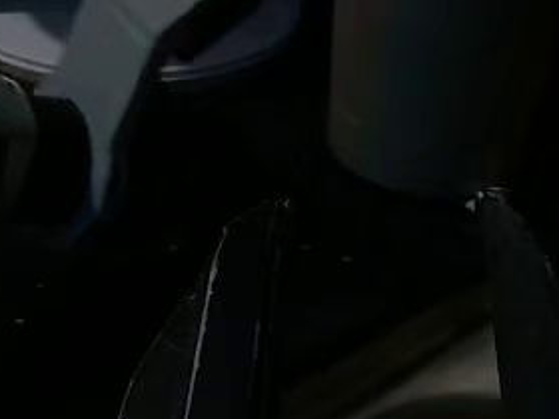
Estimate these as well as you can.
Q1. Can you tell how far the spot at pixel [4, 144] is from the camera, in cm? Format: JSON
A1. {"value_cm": 27.3}

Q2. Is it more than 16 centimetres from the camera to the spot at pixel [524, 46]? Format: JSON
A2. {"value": true}

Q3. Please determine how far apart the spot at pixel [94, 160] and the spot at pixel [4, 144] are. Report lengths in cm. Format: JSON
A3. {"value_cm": 3.8}

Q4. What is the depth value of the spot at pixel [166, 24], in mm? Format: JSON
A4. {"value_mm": 284}

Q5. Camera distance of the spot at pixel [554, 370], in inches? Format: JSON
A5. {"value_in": 3.1}

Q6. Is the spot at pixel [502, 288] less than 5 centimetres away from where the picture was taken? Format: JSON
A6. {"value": false}

